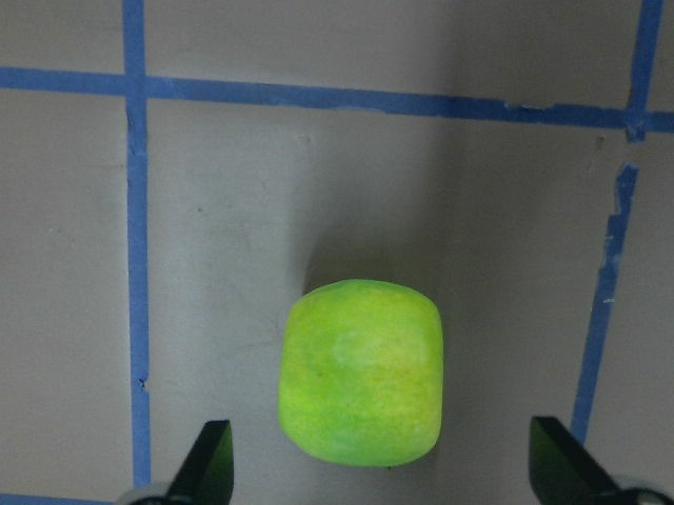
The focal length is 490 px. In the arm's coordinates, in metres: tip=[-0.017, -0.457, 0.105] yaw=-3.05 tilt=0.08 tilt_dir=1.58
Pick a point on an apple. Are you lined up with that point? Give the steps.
Apple: pixel (361, 378)
Going straight down, the gripper lands at: (373, 395)
Error right in the picture: about -0.004 m
Error up in the picture: about 0.006 m
Picture right, in the arm's axes = (cos(yaw), sin(yaw)) = (cos(-3.05), sin(-3.05)) = (-0.996, -0.091)
Picture up, in the arm's axes = (-sin(yaw), cos(yaw)) = (0.091, -0.996)
Move = error right * picture right + error up * picture up = -0.004 * (-0.996, -0.091) + 0.006 * (0.091, -0.996) = (0.005, -0.006) m
Target = tip + move = (-0.017, -0.457) + (0.005, -0.006) = (-0.012, -0.463) m
Distance to move = sqrt(0.005^2 + (-0.006)^2) = 0.008 m
Lined up (within 0.02 m)? 0.008 < 0.02, so yes
